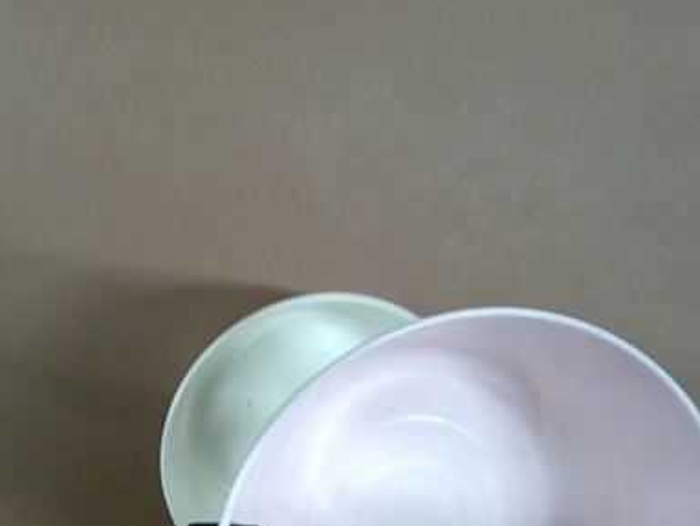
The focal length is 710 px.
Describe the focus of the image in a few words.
soft and slightly blurry
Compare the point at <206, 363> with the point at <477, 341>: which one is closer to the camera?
the point at <477, 341>
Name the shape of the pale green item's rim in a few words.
round, partly hidden
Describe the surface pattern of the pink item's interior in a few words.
plain, with faint concentric rings
